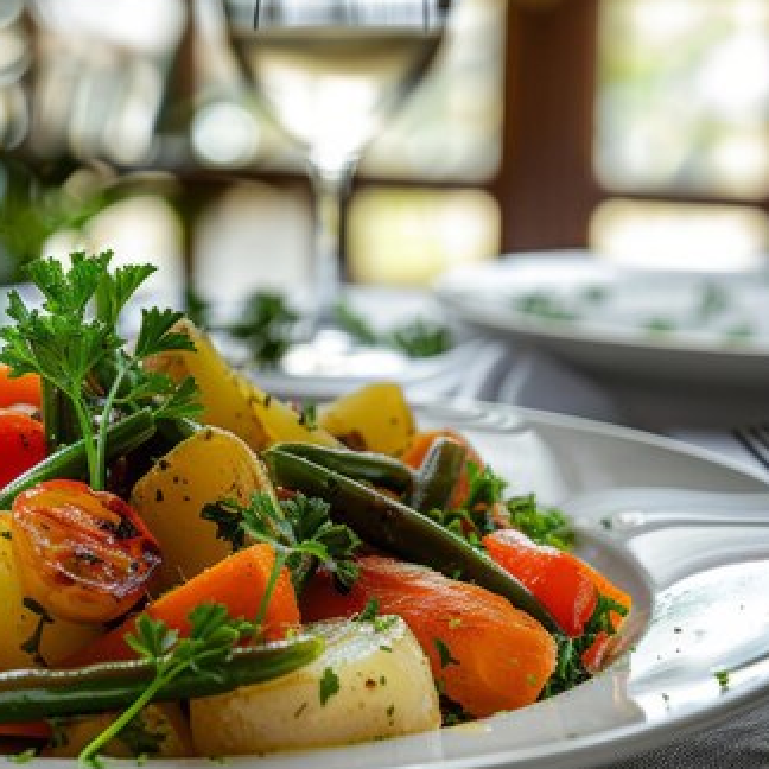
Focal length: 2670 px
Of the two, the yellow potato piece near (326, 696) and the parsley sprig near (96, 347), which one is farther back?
The parsley sprig

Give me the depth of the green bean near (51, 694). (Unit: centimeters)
52.6 cm

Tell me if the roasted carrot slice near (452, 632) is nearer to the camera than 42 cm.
No

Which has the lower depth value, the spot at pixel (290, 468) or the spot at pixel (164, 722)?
The spot at pixel (164, 722)

